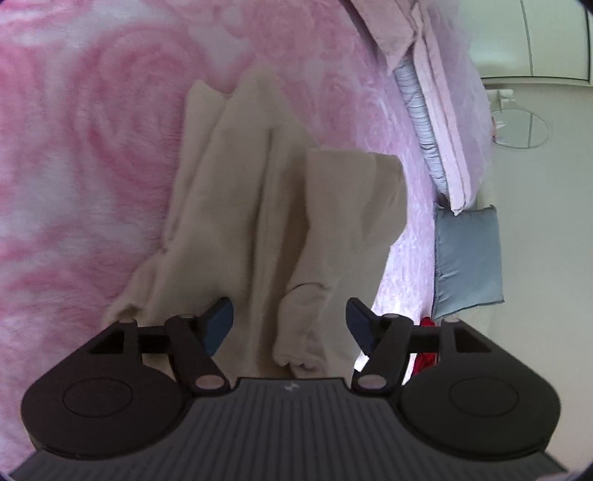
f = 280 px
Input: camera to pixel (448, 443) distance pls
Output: 1.5 inches.
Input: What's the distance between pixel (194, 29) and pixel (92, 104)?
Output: 4.2 inches.
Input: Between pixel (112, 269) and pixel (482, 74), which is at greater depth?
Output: Pixel (482, 74).
